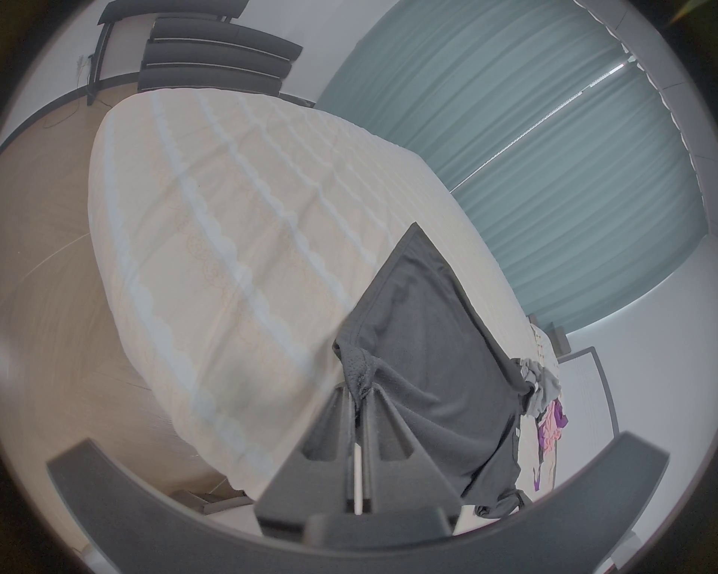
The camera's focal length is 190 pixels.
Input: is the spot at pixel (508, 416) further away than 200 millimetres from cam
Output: Yes
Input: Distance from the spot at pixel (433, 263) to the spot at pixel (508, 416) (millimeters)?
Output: 405
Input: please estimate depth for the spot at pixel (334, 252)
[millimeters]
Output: 217
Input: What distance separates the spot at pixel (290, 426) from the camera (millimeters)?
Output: 116
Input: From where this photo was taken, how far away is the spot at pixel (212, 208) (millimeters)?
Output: 144
